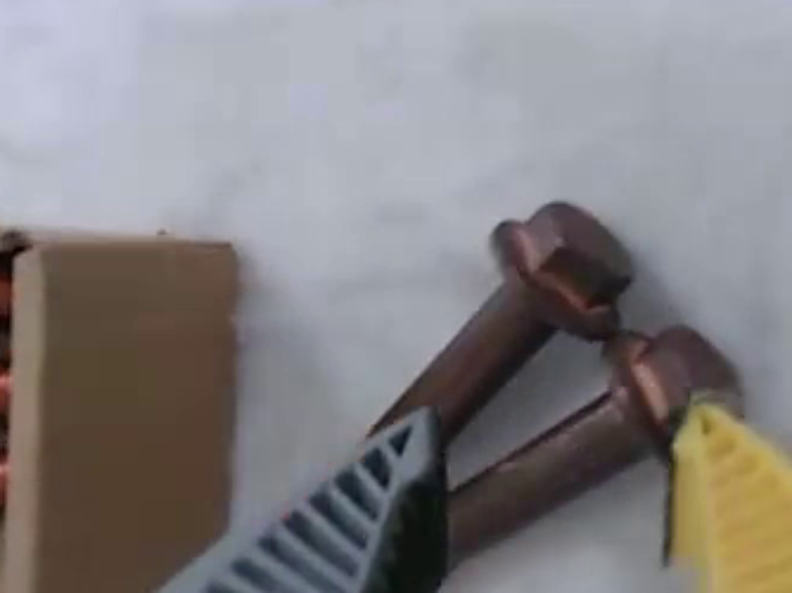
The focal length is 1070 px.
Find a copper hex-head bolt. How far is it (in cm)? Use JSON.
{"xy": [567, 269], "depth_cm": 13.9}
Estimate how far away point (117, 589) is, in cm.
15.2
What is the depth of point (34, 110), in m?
0.20
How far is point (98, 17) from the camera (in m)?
0.19
